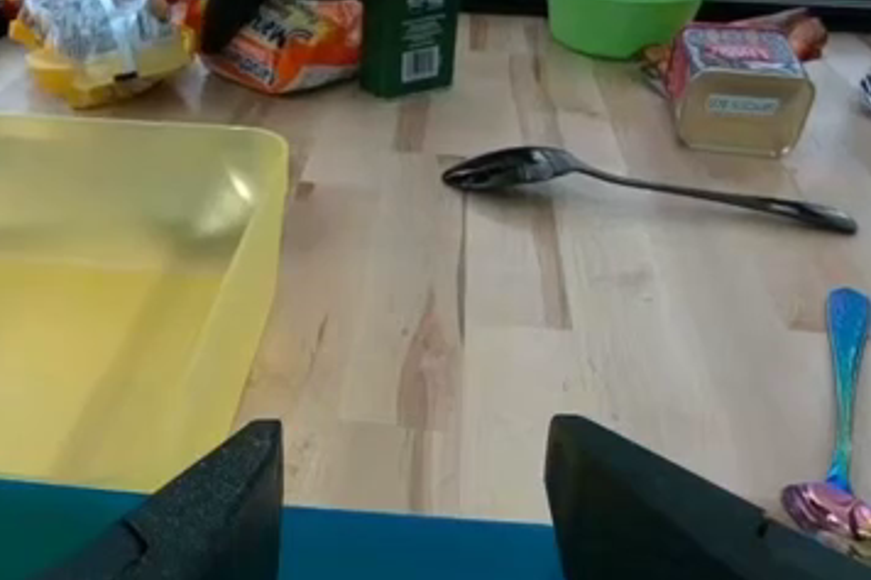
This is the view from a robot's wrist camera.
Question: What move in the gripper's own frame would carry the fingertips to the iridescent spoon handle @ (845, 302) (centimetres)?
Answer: 20.3 centimetres right, 5.5 centimetres down, 22.2 centimetres forward

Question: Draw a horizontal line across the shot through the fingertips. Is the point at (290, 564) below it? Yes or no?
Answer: Yes

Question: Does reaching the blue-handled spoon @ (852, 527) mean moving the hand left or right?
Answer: Right

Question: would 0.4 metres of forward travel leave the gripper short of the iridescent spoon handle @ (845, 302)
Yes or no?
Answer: No

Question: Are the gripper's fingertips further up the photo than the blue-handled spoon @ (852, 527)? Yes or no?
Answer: Yes

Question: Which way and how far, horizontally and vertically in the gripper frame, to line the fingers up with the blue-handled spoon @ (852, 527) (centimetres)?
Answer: 14.0 centimetres right, 8.4 centimetres down

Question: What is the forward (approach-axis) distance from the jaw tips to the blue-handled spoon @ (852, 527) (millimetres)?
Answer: 101 millimetres

